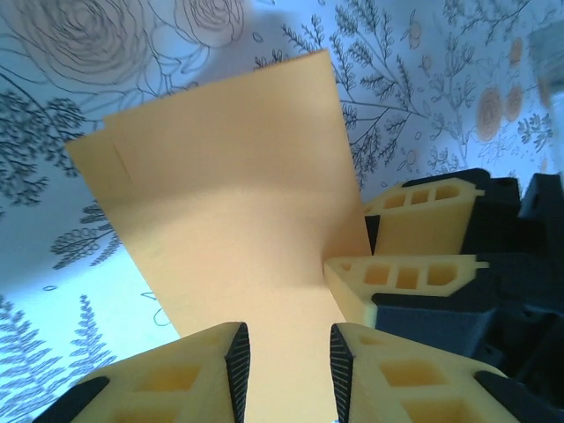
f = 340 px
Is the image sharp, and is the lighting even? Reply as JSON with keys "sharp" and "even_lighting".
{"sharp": false, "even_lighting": false}
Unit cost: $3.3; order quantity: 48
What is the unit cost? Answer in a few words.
$3.3 per unit
At what distance from the camera does the paper at x=238, y=194 appear? Round it. Write numbers in words.
fourteen centimetres
Measure how far the spot at pixel x=366, y=349 and the paper at x=238, y=194 are from each other. Round it. Write numbers in words.
eight centimetres
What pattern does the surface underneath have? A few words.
Line-drawn flowers and leaves
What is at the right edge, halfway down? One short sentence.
It is a black and yellow robotic gripper.
